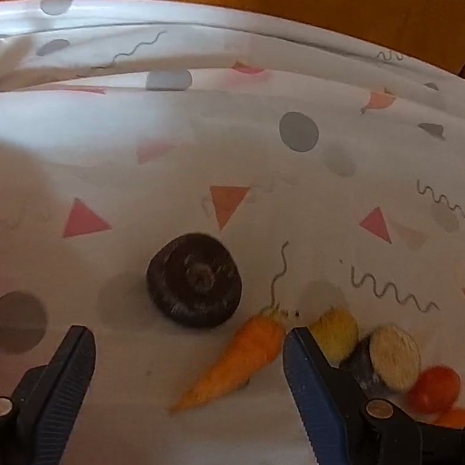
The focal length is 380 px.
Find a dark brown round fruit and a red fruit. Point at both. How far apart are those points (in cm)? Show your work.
Dark brown round fruit: at (192, 277), depth ≈ 16.5 cm
Red fruit: at (434, 391), depth ≈ 14.9 cm
Difference across the image ≈ 13.7 cm
Depth difference = 16.5 − 14.9 = 1.6 cm
Total distance = √(difference across the image² + depth difference²) = √(13.7² + 1.6²) = 13.8 cm
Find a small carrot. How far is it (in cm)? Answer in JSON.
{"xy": [257, 344], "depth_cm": 15.7}
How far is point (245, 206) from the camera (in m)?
0.220
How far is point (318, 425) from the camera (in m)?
0.077
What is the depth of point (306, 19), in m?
0.324
